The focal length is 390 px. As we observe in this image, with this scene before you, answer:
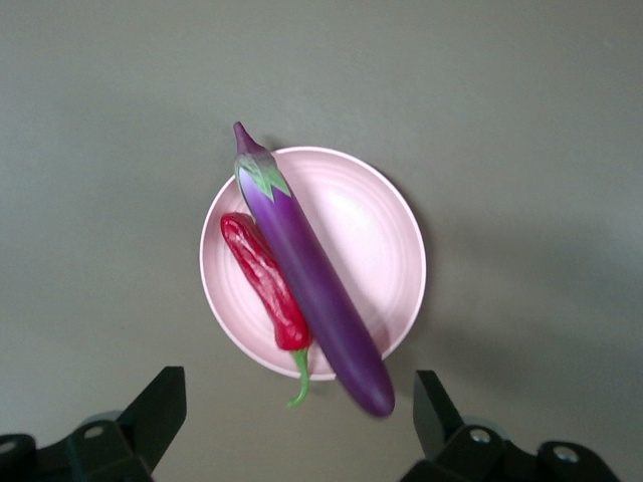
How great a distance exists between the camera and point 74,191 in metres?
0.412

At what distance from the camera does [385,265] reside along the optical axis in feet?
1.085

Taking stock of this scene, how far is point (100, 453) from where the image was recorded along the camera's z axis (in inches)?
3.83

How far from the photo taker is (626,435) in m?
0.305

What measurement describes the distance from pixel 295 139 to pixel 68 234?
10.99 inches

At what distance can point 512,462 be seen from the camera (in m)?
0.101

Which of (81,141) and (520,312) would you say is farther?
(81,141)

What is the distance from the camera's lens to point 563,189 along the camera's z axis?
0.293 m

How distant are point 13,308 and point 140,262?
19.5cm

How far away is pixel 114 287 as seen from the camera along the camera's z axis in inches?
16.44

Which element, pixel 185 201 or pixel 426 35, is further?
pixel 185 201

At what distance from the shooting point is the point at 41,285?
17.45 inches

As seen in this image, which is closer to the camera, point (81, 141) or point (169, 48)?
point (169, 48)

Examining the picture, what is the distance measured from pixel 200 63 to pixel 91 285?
0.865 feet

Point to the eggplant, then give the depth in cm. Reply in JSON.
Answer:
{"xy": [310, 271], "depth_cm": 29.5}

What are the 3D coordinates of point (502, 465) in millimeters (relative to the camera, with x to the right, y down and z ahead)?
(45, 55, 97)

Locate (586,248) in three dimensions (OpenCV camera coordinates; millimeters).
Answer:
(199, 2, 294)

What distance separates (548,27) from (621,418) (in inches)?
11.97
